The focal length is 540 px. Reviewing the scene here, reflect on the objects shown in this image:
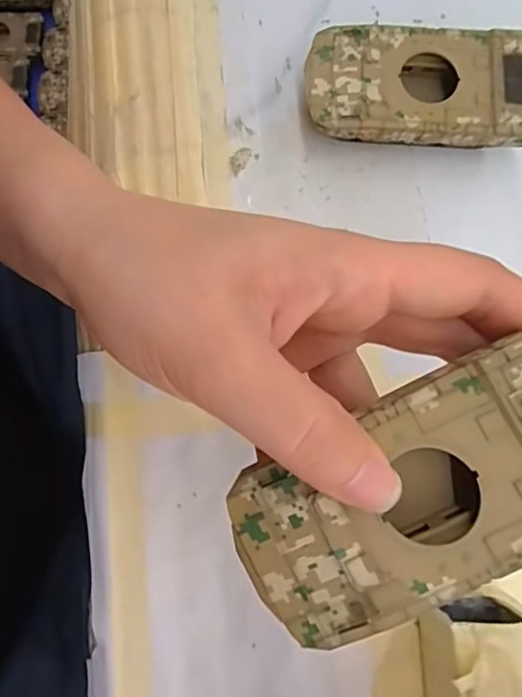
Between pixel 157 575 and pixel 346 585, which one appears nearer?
pixel 346 585

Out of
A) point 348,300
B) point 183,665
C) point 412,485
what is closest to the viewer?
point 348,300

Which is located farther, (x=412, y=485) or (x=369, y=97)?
(x=369, y=97)

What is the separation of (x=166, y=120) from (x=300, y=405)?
172mm

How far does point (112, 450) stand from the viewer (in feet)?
0.759

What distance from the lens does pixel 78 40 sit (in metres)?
0.246

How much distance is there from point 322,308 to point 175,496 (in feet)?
0.401

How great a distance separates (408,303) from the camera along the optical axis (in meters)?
0.152

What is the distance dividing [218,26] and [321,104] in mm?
71

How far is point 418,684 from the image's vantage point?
9.30 inches

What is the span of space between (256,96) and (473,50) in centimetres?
9.7

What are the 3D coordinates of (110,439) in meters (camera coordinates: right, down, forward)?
(-0.065, 0.038, 0.231)

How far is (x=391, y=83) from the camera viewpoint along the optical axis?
0.757ft

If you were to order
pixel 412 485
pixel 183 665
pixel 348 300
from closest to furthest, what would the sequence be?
pixel 348 300 → pixel 412 485 → pixel 183 665

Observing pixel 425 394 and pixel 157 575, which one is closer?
pixel 425 394

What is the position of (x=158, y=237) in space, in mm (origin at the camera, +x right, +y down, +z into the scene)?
(-27, -29, 136)

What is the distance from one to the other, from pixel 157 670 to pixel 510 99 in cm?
27.5

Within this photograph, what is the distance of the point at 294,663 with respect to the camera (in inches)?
9.11

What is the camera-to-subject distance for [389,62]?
0.231 m

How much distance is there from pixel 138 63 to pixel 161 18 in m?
0.027

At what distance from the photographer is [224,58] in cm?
24.6

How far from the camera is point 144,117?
9.41 inches

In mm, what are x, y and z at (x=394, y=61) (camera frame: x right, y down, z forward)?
(58, -126, 233)
